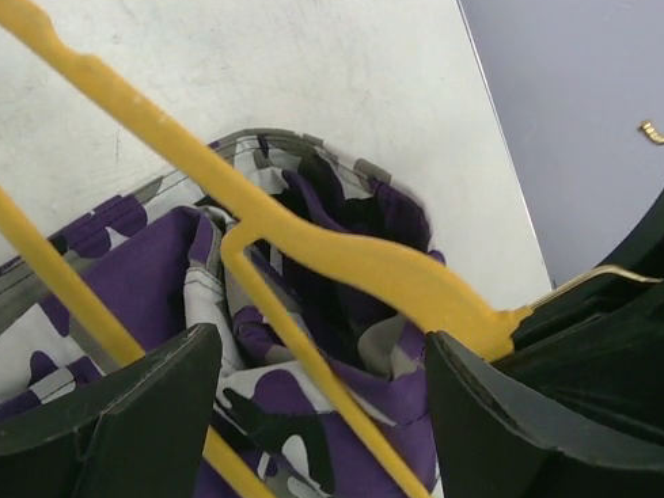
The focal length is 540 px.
From the camera, how far is the spot at pixel column 638, row 314?
6 in.
please estimate depth for the spot at pixel column 432, row 2
21 in.
quick q: the spot at pixel column 323, row 111 under 30 in from the cam?
Yes.
Depth reading at the spot at pixel column 401, row 197?
10 in.
Does the camera see the spot at pixel column 3, row 212 at a greater distance than the spot at pixel column 317, row 251?
Yes.
Estimate the distance from the camera to the spot at pixel column 474, row 418.
4 in.
In three-dimensional space, how far apart are the spot at pixel column 474, row 418 and the spot at pixel column 3, row 212?
8 in.
